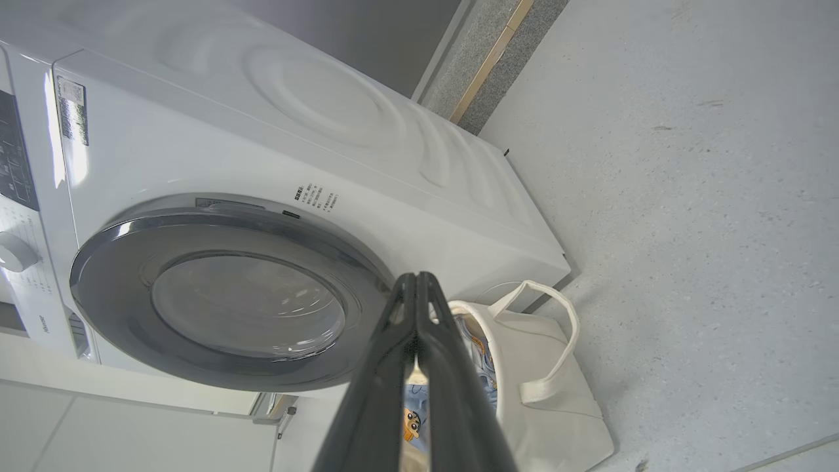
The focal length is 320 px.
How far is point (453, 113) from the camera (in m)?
0.993
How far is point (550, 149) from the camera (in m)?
0.741
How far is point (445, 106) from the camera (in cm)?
103.3
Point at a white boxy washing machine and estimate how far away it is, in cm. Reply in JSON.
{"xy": [234, 184], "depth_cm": 36.9}
